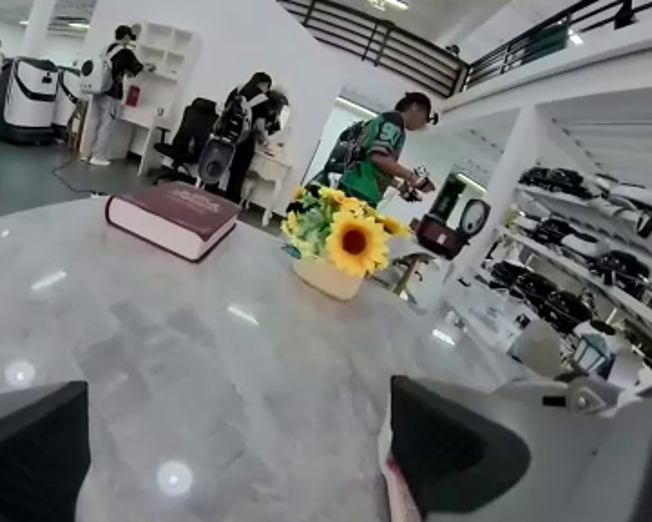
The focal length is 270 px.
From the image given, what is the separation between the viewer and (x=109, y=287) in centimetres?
22.2

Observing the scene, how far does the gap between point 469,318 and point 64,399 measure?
2.746 metres

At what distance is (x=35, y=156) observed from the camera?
178.7 cm

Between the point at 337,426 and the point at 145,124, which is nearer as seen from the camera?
the point at 337,426

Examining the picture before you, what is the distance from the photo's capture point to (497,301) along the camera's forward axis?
88.48 inches

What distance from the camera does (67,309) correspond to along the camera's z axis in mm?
169

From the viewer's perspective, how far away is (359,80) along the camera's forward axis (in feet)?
13.870

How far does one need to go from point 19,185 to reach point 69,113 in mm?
2068

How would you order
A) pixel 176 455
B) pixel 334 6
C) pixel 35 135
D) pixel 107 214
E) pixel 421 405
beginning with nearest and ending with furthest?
pixel 421 405, pixel 176 455, pixel 107 214, pixel 35 135, pixel 334 6

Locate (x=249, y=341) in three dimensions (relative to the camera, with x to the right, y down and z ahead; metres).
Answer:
(-0.079, 0.087, 0.276)

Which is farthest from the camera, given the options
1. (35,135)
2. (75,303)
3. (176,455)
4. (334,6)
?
(334,6)

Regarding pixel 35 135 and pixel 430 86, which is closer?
pixel 35 135

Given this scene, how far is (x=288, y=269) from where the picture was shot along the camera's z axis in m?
0.498

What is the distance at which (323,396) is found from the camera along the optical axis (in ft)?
0.869

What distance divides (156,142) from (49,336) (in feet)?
11.840

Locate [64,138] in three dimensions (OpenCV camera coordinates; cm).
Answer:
(-353.5, -176.9, 245.2)

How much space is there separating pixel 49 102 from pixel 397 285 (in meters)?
4.546

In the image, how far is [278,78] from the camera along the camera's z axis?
2965mm

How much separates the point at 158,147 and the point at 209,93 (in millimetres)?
969

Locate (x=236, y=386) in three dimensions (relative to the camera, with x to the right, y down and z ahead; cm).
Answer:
(-7.3, 11.2, 21.7)

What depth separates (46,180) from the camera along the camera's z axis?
1553 mm

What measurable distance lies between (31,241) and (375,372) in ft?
1.492

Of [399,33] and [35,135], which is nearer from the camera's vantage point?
[35,135]
